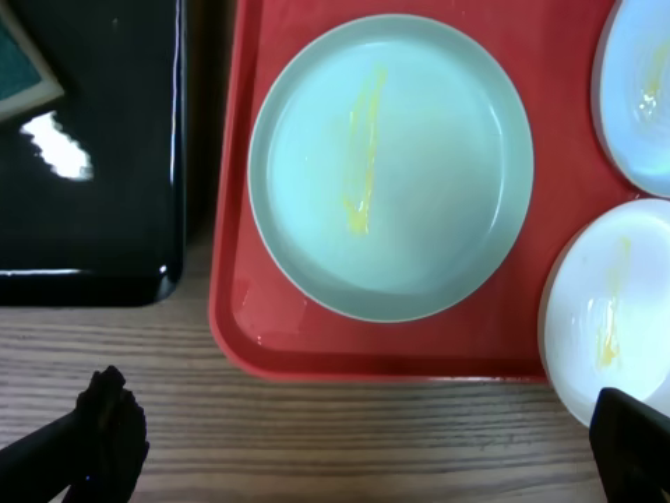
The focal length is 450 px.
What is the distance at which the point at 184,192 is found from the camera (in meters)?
0.248

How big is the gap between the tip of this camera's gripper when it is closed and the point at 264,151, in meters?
0.199

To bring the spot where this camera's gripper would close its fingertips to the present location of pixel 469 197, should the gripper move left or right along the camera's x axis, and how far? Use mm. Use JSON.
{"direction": "right", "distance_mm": 87}

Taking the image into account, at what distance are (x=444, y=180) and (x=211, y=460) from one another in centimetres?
24.7

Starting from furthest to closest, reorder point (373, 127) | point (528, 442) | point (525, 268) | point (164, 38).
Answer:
point (528, 442) → point (525, 268) → point (373, 127) → point (164, 38)

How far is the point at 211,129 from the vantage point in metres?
0.267

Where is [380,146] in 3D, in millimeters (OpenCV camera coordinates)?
(29, -67, 286)

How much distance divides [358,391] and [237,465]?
0.319 feet

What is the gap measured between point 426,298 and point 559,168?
0.448 feet

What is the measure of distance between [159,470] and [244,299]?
0.131 meters

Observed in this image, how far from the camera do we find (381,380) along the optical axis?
12.83 inches

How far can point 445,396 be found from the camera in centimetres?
34.2

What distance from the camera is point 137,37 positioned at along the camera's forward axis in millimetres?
248

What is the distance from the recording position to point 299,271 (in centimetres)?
28.2

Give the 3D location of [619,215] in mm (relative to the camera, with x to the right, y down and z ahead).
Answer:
(212, -27, 321)

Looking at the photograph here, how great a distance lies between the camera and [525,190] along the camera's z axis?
297 mm

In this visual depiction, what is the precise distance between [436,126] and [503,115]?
0.045 m

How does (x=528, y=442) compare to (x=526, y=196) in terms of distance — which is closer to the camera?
(x=526, y=196)

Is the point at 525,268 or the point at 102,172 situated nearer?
the point at 102,172

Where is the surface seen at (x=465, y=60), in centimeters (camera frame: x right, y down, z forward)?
(8.1, -11.8, 27.5)

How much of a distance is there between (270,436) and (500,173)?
0.796 ft

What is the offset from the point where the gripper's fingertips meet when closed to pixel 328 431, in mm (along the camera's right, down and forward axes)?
(-10, 96, 233)

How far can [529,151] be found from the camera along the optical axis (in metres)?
0.291

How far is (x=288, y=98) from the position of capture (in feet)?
0.862

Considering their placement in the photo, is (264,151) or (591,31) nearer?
(264,151)

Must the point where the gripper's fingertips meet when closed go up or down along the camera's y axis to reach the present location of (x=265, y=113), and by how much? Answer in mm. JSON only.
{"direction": "up", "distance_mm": 110}

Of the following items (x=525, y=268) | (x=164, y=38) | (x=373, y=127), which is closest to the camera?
(x=164, y=38)
